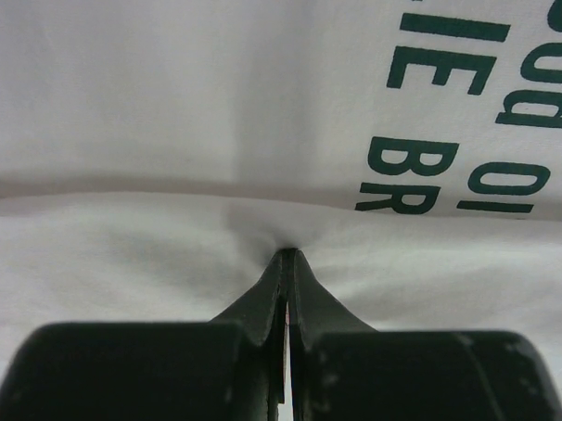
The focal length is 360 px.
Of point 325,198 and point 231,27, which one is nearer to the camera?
point 231,27

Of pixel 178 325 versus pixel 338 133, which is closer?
pixel 178 325

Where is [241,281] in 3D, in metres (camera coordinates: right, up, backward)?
(-0.016, -0.030, -0.153)

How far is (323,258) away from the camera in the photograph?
14.5 cm

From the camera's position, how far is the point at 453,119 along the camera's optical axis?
11.8 cm

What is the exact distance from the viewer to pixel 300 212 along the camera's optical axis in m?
0.14

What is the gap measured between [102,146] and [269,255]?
0.07 meters

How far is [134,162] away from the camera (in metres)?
0.13

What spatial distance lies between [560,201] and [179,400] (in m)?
0.16

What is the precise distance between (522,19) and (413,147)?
1.83 inches

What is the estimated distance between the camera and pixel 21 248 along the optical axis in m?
0.14

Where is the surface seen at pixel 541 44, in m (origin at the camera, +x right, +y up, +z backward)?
(0.077, 0.049, -0.105)

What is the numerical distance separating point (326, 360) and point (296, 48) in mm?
96

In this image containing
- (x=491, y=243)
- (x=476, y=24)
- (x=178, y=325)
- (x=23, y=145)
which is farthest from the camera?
(x=491, y=243)

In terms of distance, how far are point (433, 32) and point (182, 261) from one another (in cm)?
11.9

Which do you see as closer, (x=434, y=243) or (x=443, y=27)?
(x=443, y=27)

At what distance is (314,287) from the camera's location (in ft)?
0.33

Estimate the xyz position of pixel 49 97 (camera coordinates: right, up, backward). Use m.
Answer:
(-0.072, 0.035, -0.114)

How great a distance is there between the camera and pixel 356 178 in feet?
0.43

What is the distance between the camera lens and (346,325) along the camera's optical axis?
2.99 inches

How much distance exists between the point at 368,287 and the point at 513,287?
0.222ft

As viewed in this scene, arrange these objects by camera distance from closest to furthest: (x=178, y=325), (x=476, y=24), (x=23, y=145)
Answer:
(x=178, y=325), (x=476, y=24), (x=23, y=145)

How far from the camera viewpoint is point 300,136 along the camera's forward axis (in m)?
0.12
